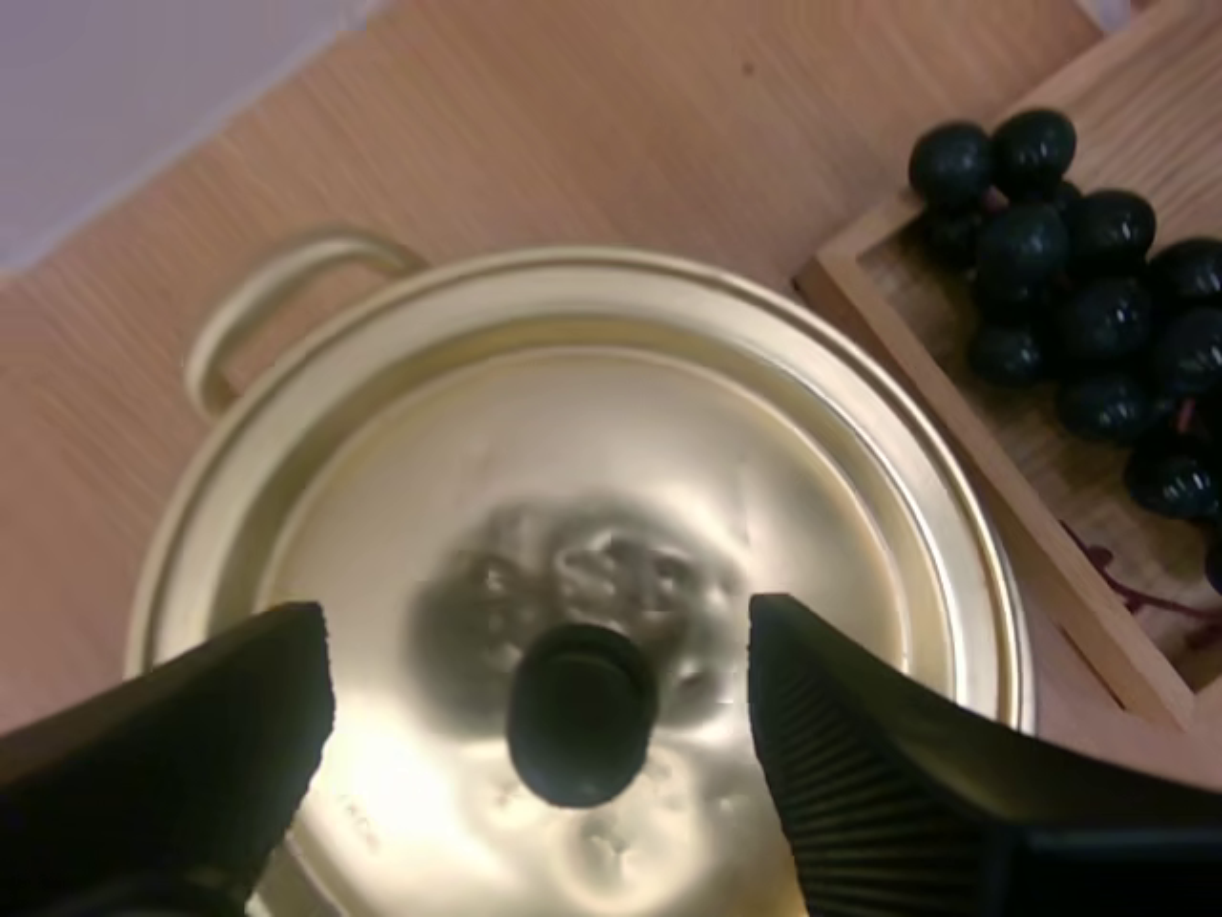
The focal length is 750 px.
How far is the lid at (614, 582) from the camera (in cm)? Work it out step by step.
Actual size ≈ 16.8 cm
Opposite edges: (144, 582), (1009, 582)
Size in the image = 1009 − 144 = 865 px
Distance = focal length × actual size ÷ size in the image = 750 × 16.8 ÷ 865 = 14.6 cm
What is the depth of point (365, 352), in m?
0.140
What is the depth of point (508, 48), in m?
0.231
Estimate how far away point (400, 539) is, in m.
0.147
